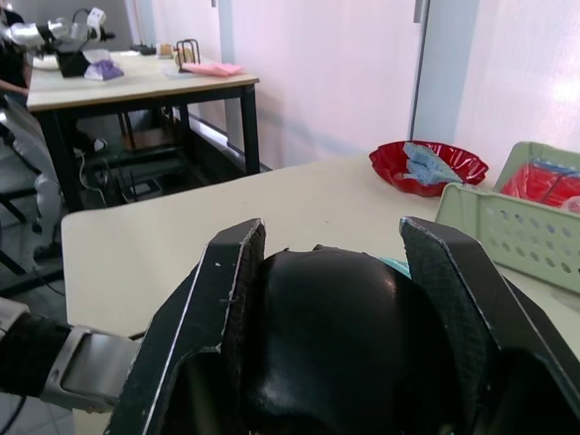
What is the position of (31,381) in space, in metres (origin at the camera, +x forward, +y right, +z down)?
(0.308, -0.203, 0.129)

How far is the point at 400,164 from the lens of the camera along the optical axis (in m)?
0.832

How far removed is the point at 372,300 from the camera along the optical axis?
0.235 ft

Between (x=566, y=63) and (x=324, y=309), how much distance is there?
2.785ft

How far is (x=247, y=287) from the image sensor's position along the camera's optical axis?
74 mm

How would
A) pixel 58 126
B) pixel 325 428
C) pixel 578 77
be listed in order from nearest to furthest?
pixel 325 428, pixel 578 77, pixel 58 126

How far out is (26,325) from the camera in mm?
321

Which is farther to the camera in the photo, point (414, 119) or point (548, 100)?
point (414, 119)

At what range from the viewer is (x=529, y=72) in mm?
747

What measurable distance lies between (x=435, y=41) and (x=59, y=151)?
1.209 m

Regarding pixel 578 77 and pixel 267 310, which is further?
pixel 578 77

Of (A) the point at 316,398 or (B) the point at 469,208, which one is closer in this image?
(A) the point at 316,398

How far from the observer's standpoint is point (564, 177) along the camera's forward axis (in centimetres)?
60.4

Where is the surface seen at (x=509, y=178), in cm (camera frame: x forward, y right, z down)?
(68.6, 39.6, -7.1)

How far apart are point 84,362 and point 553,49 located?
2.882ft

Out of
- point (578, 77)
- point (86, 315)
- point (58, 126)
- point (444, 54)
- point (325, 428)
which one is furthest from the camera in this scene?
point (58, 126)

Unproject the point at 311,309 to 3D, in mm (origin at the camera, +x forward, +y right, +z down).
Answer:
(70, 4, 16)

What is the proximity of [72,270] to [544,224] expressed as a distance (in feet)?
2.152

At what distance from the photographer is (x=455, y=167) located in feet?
2.653

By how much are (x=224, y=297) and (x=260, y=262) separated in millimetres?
24

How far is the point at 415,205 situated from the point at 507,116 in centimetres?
30.8

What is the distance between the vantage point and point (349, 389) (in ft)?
0.203

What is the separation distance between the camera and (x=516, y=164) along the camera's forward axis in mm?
680
